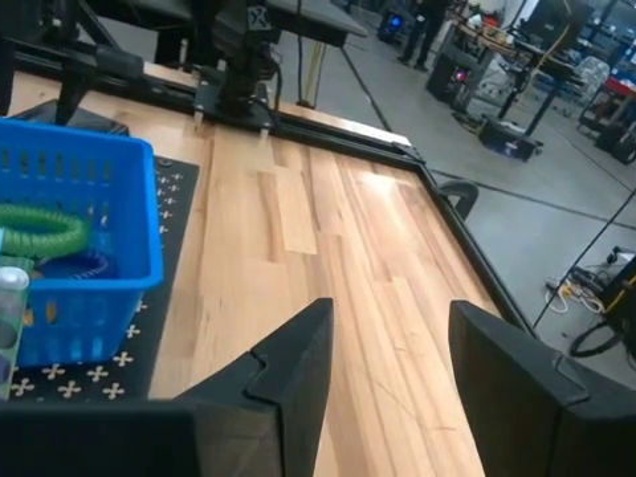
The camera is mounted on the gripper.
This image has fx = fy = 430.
Prompt: remaining end effector advance to the blue bin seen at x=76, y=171?
Response: 11.8 cm

Prompt: The blue bin sideways from the fingers: how far?
Response: left by 15.4 cm

Prompt: From the wrist camera's point of view, how high or low is the blue bin relative to the gripper's aim?
Response: up by 1.3 cm

